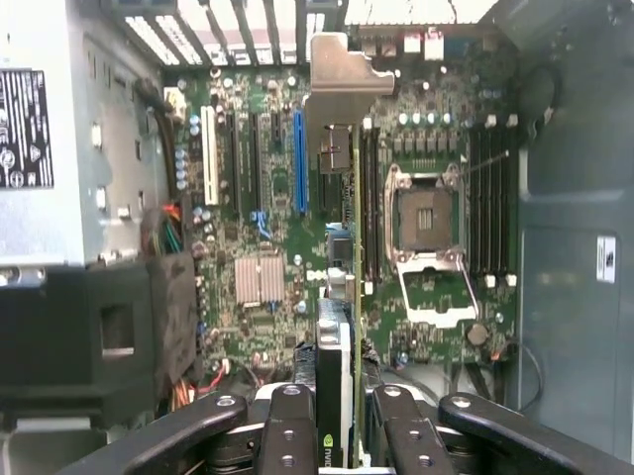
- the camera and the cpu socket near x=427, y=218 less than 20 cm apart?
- No.
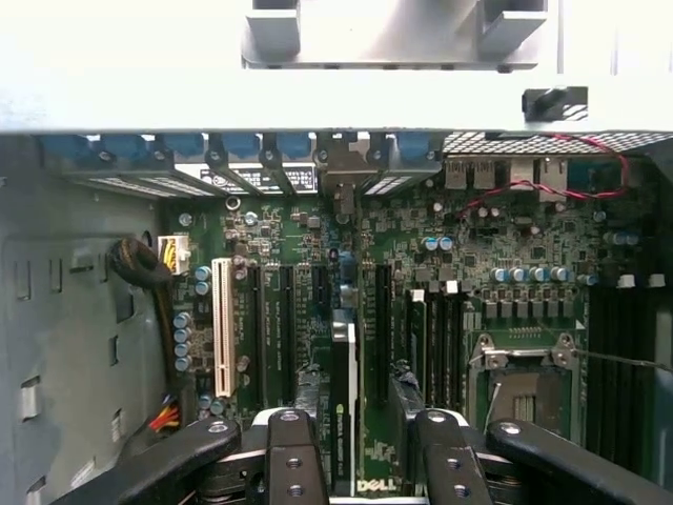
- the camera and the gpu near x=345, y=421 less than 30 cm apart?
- Yes.
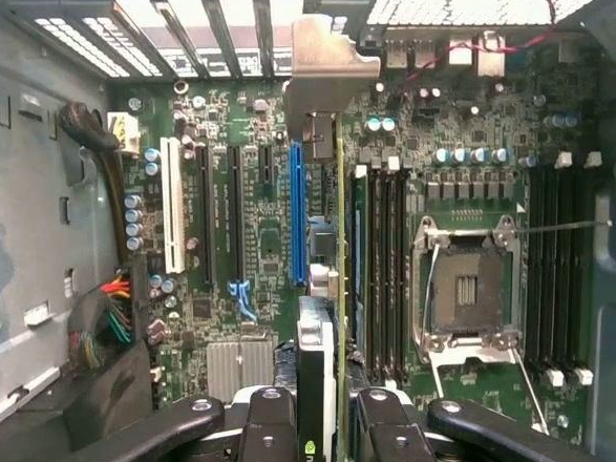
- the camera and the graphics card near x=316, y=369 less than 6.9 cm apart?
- No.
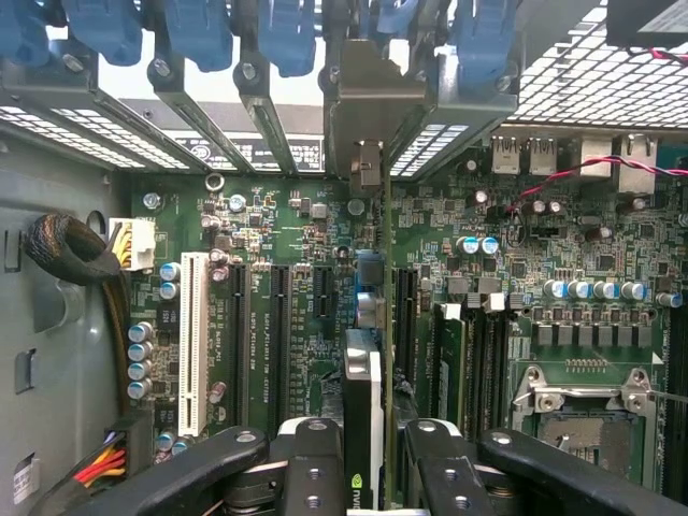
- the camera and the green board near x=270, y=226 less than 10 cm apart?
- No.
